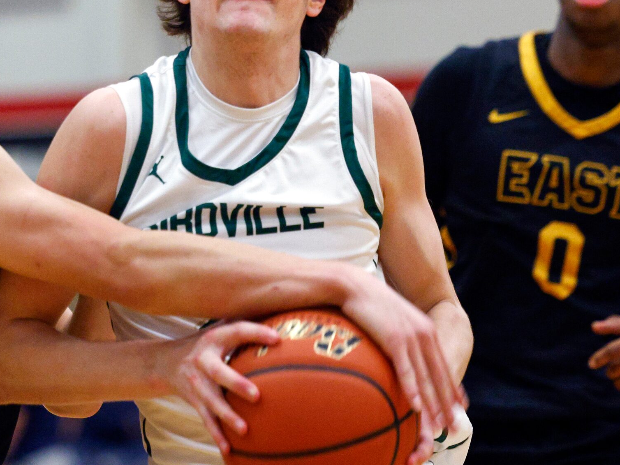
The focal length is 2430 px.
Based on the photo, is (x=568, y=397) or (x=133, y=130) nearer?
(x=133, y=130)

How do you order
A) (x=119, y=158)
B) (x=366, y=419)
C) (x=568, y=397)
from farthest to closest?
1. (x=568, y=397)
2. (x=119, y=158)
3. (x=366, y=419)

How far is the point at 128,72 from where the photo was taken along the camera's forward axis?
751 inches

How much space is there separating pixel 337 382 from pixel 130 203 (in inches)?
36.7

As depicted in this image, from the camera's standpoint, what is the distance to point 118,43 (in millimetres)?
19153

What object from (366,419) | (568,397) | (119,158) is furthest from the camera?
(568,397)

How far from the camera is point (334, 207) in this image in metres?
5.06

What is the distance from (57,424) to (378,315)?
38.5 ft

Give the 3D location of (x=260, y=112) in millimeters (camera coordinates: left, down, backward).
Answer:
(106, -259, -5210)

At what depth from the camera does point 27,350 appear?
16.0 ft

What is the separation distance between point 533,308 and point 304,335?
2482 millimetres

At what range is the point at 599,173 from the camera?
683 cm

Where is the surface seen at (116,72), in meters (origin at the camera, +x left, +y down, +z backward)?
(1.53, -1.27, -19.20)

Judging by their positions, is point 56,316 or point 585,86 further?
point 585,86

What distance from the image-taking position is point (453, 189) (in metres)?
7.06

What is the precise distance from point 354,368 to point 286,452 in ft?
0.65

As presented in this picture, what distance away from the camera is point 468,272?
270 inches

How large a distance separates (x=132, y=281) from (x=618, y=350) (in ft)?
6.99

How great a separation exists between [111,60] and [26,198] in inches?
580

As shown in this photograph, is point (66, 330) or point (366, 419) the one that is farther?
point (66, 330)

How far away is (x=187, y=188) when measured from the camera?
5.03 m

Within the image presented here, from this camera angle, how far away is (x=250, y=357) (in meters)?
4.38

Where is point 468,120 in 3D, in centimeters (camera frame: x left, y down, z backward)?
(-46, -33, -707)
